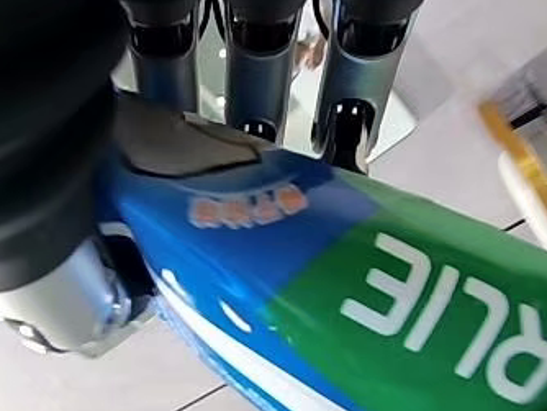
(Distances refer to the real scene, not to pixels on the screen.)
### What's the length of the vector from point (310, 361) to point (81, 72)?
Somewhere around 2.2 inches.

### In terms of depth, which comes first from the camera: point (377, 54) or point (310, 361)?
Going with point (310, 361).

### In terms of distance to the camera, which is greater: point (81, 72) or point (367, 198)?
Farther: point (367, 198)

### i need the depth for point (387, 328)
3.5 inches or so.

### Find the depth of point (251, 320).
It's roughly 3.3 inches from the lens.

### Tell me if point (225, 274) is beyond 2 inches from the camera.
Yes

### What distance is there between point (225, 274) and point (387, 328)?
Roughly 1.1 inches in a straight line.

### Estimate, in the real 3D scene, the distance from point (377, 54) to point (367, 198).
It's about 2.0 inches.

